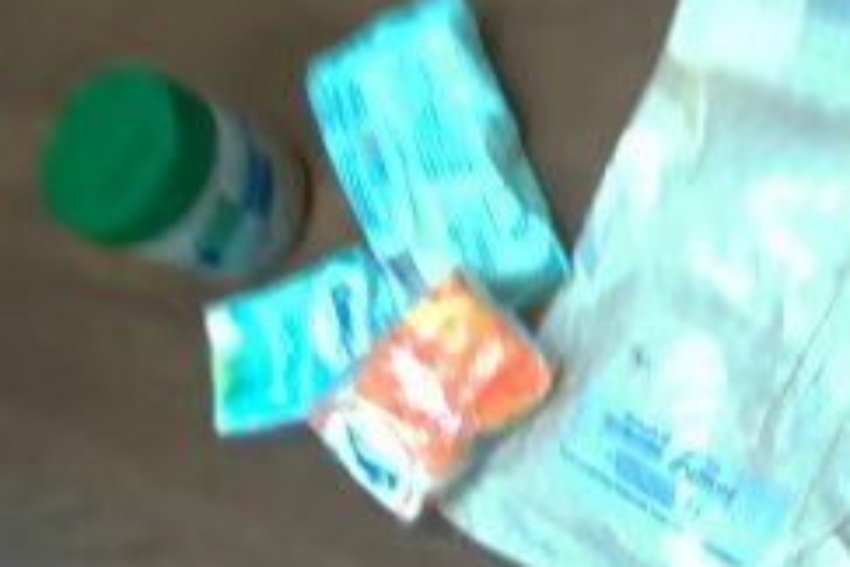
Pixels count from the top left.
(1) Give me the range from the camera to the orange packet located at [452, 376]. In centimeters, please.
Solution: The camera is 36.7 cm from the orange packet located at [452, 376].
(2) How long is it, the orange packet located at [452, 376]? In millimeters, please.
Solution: Around 73 mm long.
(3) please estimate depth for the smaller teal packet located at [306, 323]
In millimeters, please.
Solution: Looks like 421 mm.
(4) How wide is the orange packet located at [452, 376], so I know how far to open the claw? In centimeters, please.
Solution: Maybe 4.4 cm.
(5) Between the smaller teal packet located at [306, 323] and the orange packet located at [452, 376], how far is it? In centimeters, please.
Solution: Roughly 7.9 cm.
